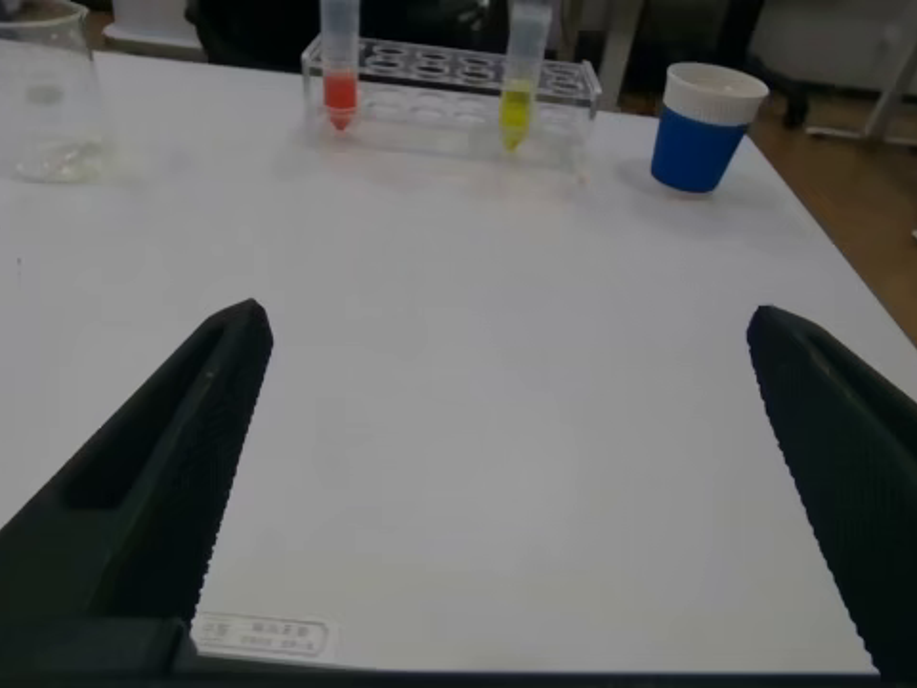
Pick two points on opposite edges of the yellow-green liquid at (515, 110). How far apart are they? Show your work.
True span ~ 5.6 cm
Opposite edges: (510, 150), (519, 81)
Span in the image = sqrt((519 - 510)**2 + (150 - 81)**2) = 70 px
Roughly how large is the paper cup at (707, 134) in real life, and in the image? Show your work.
True span ~ 9.6 cm
Opposite edges: (698, 191), (719, 67)
Span in the image = sqrt((719 - 698)**2 + (191 - 67)**2) = 126 px
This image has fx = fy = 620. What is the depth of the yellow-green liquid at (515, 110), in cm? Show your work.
Depth = focal length * true span / span in the image = 620 * 5.6 / 70 = 49.6 cm
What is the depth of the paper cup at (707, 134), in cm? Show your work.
Depth = focal length * true span / span in the image = 620 * 9.6 / 126 = 47.2 cm
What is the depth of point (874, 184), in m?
2.394
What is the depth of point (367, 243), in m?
0.418
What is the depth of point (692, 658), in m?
0.229
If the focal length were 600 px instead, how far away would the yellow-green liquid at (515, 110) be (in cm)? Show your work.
Depth = focal length * true span / span in the image = 600 * 5.6 / 70 = 48.0 cm
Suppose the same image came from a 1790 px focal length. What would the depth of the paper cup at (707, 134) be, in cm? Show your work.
Depth = focal length * true span / span in the image = 1790 * 9.6 / 126 = 136.4 cm
